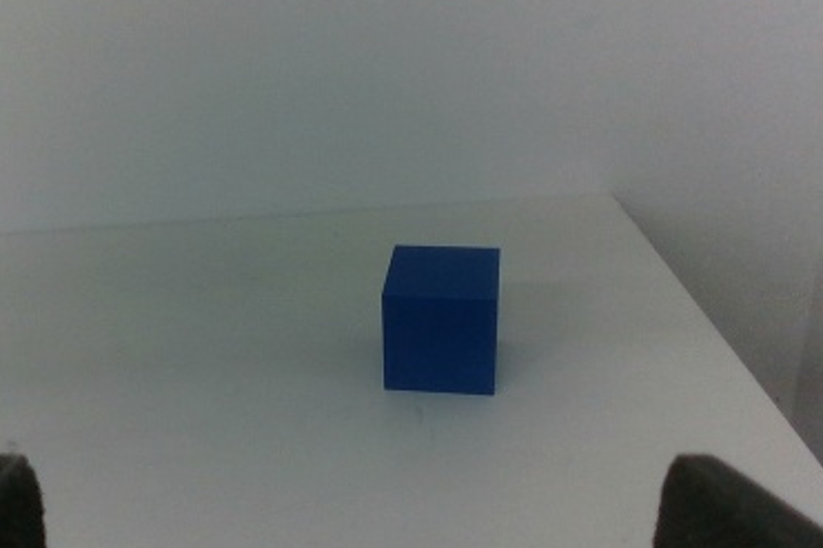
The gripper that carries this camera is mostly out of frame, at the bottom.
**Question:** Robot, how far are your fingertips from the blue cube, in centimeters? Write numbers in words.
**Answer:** thirty-three centimetres

